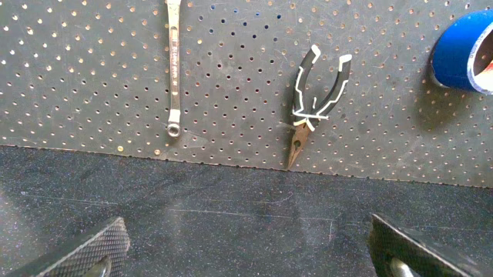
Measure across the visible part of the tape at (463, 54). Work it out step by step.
Real span ~ 8.3 cm
Opposite edges: (462, 18), (462, 88)
Span in the image = 88 - 18 = 70 px
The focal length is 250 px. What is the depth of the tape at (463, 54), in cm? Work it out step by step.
Distance = focal length * real span / span in the image = 250 * 8.3 / 70 = 29.6 cm
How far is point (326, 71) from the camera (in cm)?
32.0
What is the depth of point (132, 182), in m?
0.321
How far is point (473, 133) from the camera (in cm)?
36.5
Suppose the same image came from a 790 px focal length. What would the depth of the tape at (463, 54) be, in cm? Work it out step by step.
Distance = focal length * real span / span in the image = 790 * 8.3 / 70 = 93.7 cm
